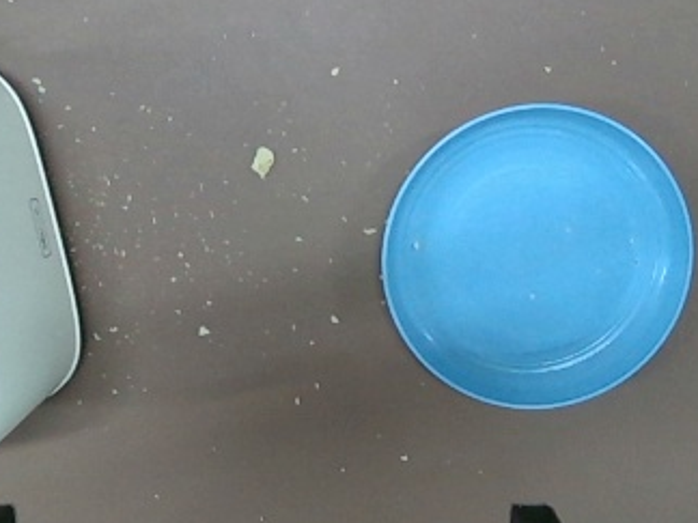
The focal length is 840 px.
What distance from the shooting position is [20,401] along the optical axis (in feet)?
1.507

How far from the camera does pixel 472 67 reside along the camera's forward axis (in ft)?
1.758

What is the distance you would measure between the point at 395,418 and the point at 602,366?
14.2 centimetres

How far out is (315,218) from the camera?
55.4 cm

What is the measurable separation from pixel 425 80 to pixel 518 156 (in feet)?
0.253

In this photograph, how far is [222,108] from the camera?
0.539 meters

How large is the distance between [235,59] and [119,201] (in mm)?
122

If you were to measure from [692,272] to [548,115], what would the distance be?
0.482ft

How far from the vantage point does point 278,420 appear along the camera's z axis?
58.1 cm

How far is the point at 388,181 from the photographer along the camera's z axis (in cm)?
55.0

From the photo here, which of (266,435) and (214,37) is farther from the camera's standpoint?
(266,435)

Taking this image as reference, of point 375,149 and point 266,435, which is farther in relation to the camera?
point 266,435

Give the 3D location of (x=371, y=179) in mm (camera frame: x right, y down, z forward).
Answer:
(14, -54, 549)

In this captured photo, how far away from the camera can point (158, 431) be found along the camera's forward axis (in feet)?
1.908

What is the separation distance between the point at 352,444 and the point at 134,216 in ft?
0.706

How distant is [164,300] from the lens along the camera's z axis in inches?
22.19

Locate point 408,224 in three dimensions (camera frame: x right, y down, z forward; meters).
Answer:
(0.038, -0.024, 0.546)

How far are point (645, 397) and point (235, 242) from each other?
0.972 ft

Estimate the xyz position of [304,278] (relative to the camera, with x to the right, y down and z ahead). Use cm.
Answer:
(-3.0, 1.1, 56.2)

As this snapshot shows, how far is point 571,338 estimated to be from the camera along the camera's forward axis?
0.566 meters
